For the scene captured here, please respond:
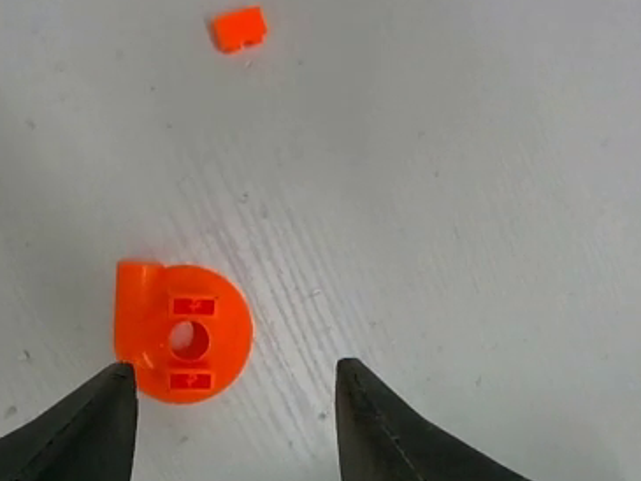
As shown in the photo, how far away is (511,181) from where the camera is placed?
27.2cm

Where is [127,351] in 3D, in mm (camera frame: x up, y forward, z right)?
(-36, 219, -63)

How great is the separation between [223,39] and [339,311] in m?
0.101

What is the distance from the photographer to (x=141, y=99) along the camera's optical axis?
227mm

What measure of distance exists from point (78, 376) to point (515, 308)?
0.539 feet

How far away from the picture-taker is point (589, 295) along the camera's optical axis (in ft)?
0.931

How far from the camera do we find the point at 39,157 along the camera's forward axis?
21.7 centimetres

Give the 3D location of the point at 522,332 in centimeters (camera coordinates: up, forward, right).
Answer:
(-3.6, 27.4, 7.8)

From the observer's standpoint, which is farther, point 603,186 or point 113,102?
point 603,186

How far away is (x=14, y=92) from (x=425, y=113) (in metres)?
0.142

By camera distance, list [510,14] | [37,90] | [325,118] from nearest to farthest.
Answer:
[37,90] → [325,118] → [510,14]

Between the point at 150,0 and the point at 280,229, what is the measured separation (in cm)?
8.7

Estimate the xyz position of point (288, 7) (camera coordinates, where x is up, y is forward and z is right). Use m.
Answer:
(0.079, 0.243, -0.011)

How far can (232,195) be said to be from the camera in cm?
23.7

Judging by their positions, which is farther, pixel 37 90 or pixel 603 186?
pixel 603 186

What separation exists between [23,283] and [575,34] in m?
0.222

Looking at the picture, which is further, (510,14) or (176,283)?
(510,14)

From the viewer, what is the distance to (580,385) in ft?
0.930

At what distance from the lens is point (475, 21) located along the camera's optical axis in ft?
0.871

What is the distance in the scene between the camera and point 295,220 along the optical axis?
0.803 feet

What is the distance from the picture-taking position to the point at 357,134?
0.251 m

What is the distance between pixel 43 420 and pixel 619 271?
24.6cm

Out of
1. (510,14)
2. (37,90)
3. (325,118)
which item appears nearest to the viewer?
(37,90)
